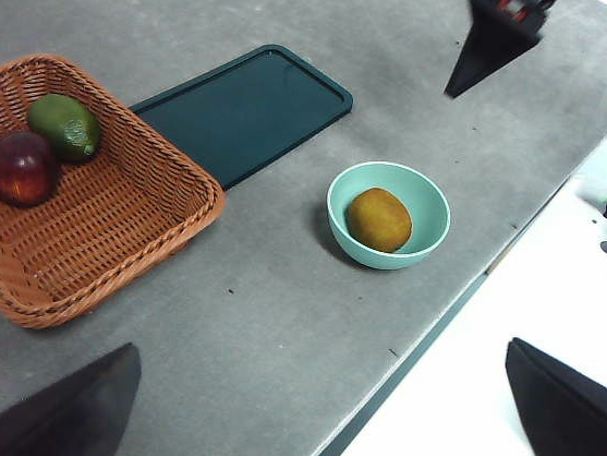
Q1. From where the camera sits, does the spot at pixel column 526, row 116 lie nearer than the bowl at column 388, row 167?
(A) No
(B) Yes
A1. A

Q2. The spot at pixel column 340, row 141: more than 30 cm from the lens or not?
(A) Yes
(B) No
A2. A

